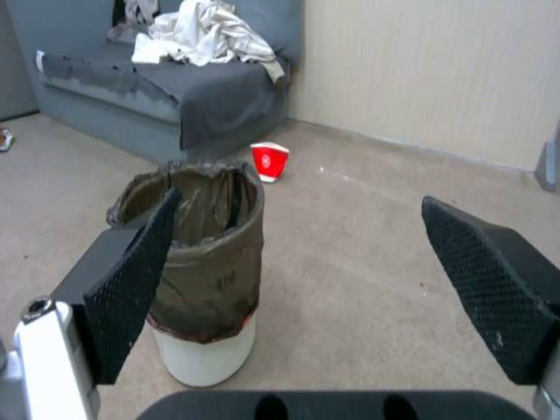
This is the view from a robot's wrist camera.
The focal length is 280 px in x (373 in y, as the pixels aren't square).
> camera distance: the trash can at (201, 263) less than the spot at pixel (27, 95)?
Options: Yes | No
Yes
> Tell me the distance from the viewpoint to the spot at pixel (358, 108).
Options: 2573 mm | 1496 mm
1496 mm
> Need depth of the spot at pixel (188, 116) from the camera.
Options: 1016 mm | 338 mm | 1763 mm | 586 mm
1016 mm
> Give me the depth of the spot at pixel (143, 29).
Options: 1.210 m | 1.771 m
1.771 m
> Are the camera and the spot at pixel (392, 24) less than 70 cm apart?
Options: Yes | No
No
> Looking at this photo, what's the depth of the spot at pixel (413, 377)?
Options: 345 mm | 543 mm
543 mm
